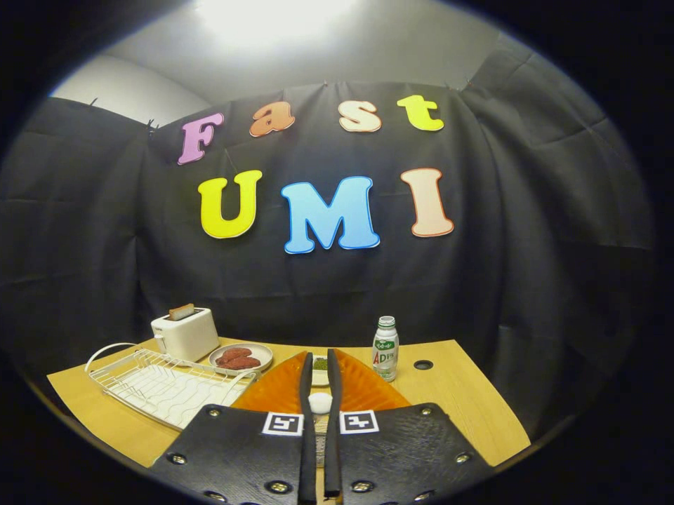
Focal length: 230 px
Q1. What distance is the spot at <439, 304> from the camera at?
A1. Roughly 80 centimetres.

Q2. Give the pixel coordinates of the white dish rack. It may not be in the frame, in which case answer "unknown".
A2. <166, 383>

